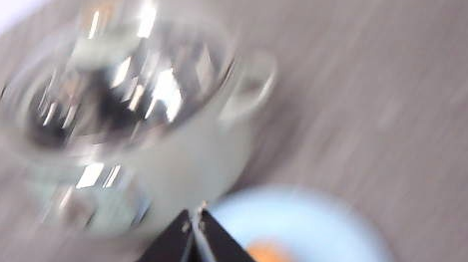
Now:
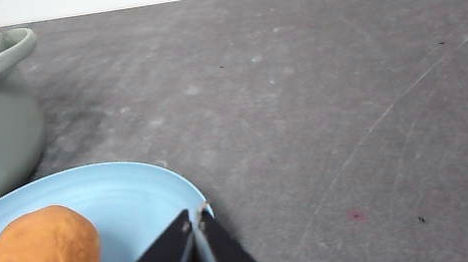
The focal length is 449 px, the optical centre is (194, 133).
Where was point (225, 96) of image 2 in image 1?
[418, 138]
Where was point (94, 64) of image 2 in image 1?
[288, 52]
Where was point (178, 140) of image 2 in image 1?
[366, 179]
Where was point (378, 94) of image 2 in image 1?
out of view
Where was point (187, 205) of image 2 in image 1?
out of view
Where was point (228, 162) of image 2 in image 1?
[412, 222]
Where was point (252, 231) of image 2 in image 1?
out of view
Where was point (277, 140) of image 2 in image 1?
[465, 213]
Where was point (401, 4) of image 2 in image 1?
out of view
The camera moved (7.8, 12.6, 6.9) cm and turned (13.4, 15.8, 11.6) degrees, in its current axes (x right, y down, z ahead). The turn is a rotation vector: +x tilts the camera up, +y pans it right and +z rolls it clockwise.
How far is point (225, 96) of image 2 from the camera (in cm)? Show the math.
Match in image 1: (418, 138)
Lens distortion: small
Corrected for the turn = (418, 138) rotated by (-13.4, -15.8, -11.6) degrees = (289, 209)
Parallax in y = 209 − 96 = 113 px
Pixels from centre = 209 − 133 = 76 px
Depth = (focal length × move down − pixels from centre × move ahead) / parallax = (449 × 12.6 − 76 × 6.9) / 113 = (5657.4 − 524.4) / 113 = 5133 / 113 = 45.4 cm
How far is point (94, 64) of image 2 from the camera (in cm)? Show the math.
Match in image 1: (288, 52)
Lens distortion: small
Corrected for the turn = (288, 52) rotated by (-13.4, -15.8, -11.6) degrees = (155, 154)
Parallax in y = 154 − 64 = 90 px
Pixels from centre = 154 − 133 = 21 px
Depth = (focal length × move down − pixels from centre × move ahead) / parallax = (449 × 12.6 − 21 × 6.9) / 90 = (5657.4 − 144.9) / 90 = 5512.5 / 90 = 61.2 cm
